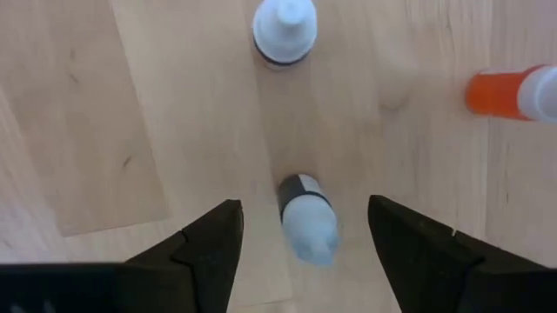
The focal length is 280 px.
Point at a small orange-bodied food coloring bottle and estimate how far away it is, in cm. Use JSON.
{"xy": [513, 95], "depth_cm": 9.1}
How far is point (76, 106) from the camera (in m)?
0.10
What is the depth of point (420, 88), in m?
0.11
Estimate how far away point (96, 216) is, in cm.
11.4
